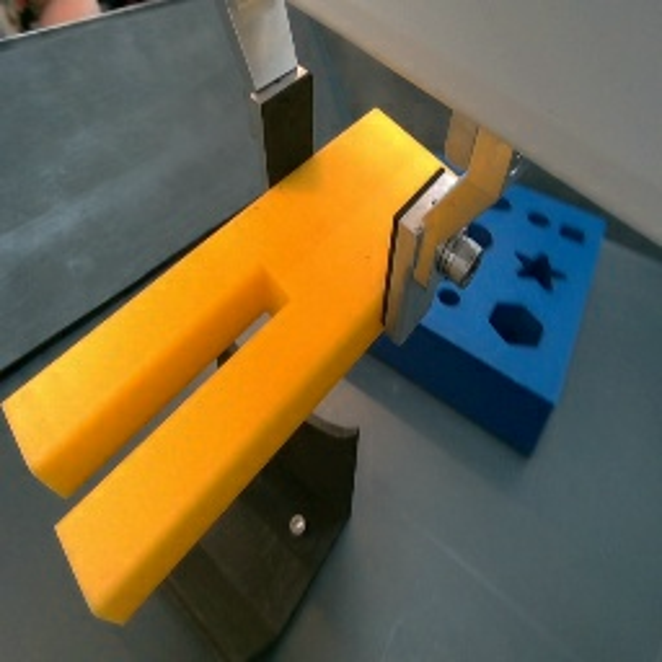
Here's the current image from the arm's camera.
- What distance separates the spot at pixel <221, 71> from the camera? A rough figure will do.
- The spot at pixel <221, 71> lies at roughly 51 cm from the camera.
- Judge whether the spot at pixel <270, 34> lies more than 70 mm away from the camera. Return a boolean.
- True
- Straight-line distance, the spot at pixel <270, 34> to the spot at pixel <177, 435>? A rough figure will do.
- The estimated distance from the spot at pixel <177, 435> to the spot at pixel <270, 34> is 9 cm.
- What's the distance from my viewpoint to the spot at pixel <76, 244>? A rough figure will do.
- Measured from the camera, the spot at pixel <76, 244> is 38 cm away.
